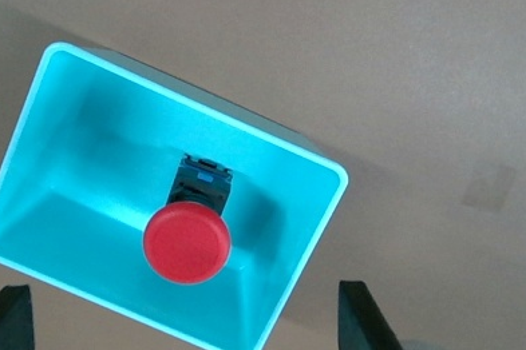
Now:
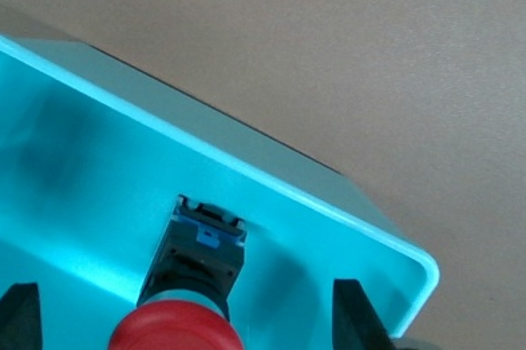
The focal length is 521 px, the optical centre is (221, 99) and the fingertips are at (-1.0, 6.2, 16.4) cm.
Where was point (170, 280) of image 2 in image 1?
[180, 198]
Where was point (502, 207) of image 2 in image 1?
[415, 151]
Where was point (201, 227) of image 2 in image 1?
[201, 171]
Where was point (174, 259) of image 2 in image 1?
[182, 188]
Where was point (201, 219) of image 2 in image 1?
[201, 167]
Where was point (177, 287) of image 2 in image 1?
[185, 200]
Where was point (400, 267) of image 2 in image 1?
[328, 181]
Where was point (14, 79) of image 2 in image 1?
[72, 75]
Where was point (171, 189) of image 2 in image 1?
[179, 149]
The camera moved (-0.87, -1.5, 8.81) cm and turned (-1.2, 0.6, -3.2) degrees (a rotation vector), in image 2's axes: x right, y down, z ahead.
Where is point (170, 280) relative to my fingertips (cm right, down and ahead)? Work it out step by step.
Same point in image 1: (180, 198)
Lens distortion: small
With the camera's turn undone = (180, 198) rotated by (1.2, -0.6, 3.2) degrees = (170, 184)
Shift in y = 184 - 280 = -96 px
Pixels from centre = 184 - 99 = 85 px
Depth = (focal length · move down - pixels from centre · move ahead) / shift = (521 · (-1.5) - 85 · 8.81) / (-96) = (-781.5 - 748.85) / (-96) = -1530.35 / (-96) = 15.9 cm
Right of the camera = (x - centre x) · depth / focal length = (170 - 221) · 15.9 / 521 = -1.6 cm
Down from the camera = (y - centre y) · depth / focal length = (280 - 99) · 15.9 / 521 = 5.5 cm
Offset = (right, down, depth) - fingertips = (-1.6, 5.5, 15.9) - (-1.0, 6.2, 16.4) = (-0.6, -0.7, -0.5) cm
Between the fingers? yes
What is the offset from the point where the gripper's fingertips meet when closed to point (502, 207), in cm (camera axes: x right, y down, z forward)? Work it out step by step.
Same point in image 1: (415, 151)
Lens distortion: small
With the camera's turn undone = (415, 151) rotated by (1.2, -0.6, 3.2) degrees = (406, 150)
Shift in x = 406 - 502 = -96 px
Pixels from centre = 406 - 221 = 185 px
Depth = (focal length · move right - pixels from centre · move ahead) / shift = (521 · (-0.87) - 185 · 8.81) / (-96) = (-453.27 - 1629.85) / (-96) = -2083.12 / (-96) = 21.7 cm
Right of the camera ≈ 11.9 cm
Down from the camera ≈ 4.6 cm
Offset = (right, down, depth) - fingertips = (11.9, 4.6, 21.7) - (-1.0, 6.2, 16.4) = (12.9, -1.6, 5.3) cm
Between the fingers? no
